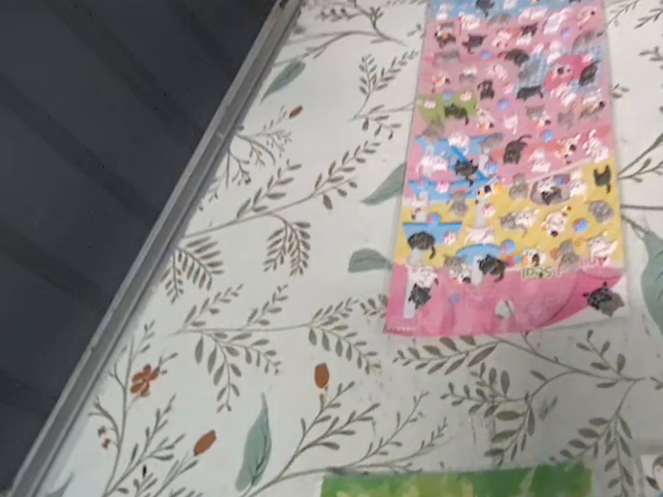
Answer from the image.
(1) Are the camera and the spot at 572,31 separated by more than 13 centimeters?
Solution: Yes.
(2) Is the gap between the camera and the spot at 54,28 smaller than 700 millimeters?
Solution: Yes.
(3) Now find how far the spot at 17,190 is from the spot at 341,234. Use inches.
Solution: 7.3
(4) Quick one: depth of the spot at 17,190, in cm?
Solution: 38.0
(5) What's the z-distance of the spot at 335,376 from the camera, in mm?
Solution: 256
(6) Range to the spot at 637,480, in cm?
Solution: 17.7
